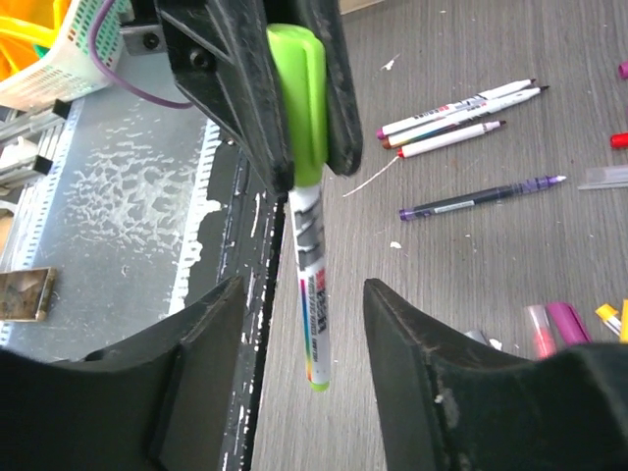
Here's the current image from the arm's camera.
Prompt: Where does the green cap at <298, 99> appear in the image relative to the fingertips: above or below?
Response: Above

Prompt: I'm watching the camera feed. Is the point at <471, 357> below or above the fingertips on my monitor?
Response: Below

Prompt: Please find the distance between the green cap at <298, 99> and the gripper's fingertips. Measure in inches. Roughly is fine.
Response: Around 3 in

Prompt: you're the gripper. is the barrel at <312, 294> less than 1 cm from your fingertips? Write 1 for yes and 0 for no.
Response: 0

